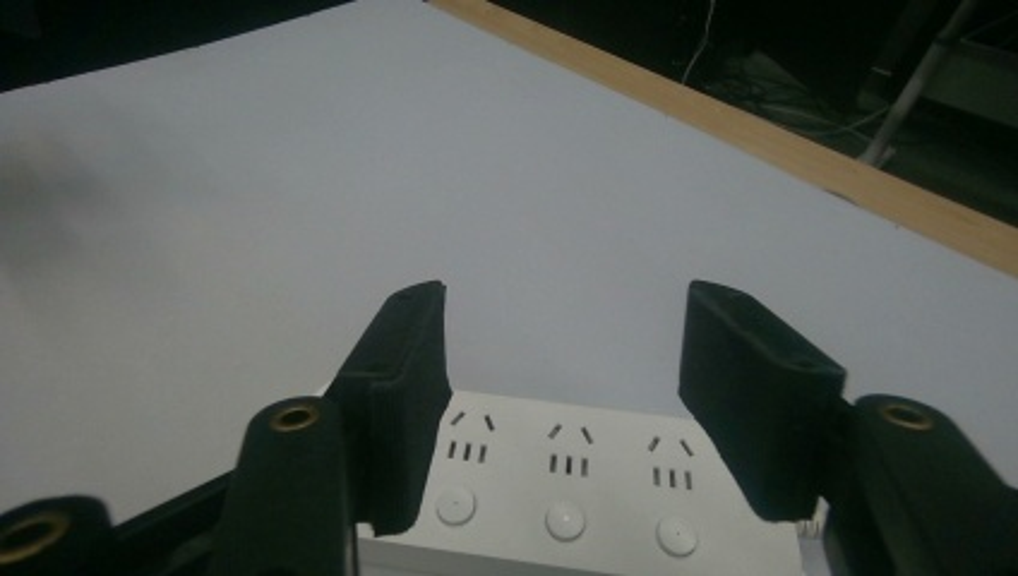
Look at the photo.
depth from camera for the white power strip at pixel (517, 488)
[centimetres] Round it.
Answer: approx. 20 centimeters
